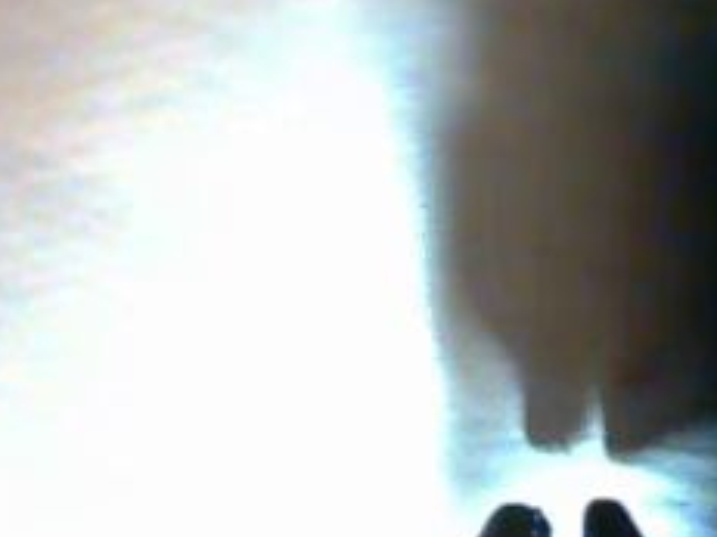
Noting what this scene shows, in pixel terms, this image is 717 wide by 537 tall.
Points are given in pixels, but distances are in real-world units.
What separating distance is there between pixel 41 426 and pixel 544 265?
0.062 m

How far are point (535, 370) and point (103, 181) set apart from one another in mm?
49

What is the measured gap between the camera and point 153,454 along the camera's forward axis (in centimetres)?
12.1

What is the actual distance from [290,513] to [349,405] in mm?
16

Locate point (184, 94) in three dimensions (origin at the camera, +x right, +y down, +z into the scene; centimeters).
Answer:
(-1.7, -1.8, 10.5)

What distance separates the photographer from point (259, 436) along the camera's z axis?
4.58 inches

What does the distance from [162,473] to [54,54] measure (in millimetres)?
48

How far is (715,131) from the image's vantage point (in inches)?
3.55

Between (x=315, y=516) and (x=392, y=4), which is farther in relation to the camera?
(x=315, y=516)

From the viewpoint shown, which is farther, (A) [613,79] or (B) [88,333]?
(B) [88,333]

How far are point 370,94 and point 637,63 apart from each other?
0.085 feet

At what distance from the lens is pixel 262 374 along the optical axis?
4.47 inches

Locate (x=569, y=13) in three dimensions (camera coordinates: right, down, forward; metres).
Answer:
(0.020, -0.024, 0.090)

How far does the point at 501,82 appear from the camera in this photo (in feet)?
0.310

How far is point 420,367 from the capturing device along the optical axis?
0.108 metres

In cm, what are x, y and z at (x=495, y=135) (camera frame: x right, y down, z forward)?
(1.3, -1.3, 9.7)

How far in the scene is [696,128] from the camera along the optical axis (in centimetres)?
9.0

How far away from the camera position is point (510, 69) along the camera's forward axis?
0.094 meters

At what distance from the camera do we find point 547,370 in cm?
10.4
